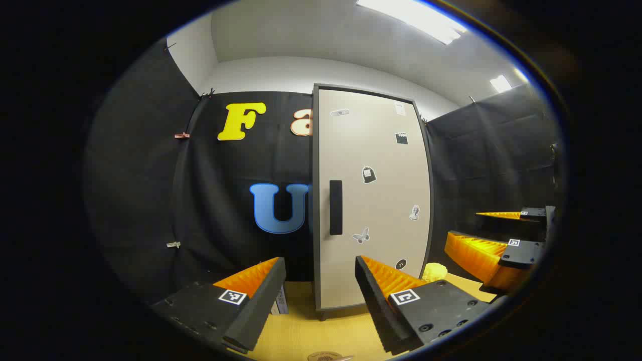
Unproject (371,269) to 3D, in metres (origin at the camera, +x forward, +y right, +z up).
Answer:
(0.111, 0.043, -0.083)

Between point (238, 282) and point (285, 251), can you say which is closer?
point (238, 282)

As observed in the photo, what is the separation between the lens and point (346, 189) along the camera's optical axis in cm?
40.4

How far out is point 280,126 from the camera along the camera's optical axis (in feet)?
3.08

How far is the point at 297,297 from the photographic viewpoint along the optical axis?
0.58 m

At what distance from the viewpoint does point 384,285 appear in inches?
3.28

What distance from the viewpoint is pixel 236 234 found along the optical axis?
74.6 cm

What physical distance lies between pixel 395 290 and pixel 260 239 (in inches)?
32.68

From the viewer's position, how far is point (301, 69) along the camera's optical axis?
46.00 inches

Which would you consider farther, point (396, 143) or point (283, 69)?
point (283, 69)

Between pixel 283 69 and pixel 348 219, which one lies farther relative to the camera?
pixel 283 69

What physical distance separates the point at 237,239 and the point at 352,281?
654 millimetres

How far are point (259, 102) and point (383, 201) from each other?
106.2cm

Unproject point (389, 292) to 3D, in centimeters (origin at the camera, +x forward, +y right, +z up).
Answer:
(7.3, 4.6, -8.1)

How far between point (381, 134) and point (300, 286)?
2.954ft

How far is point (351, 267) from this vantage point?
0.38 m

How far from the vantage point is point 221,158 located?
31.39 inches

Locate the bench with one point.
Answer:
[301, 333]
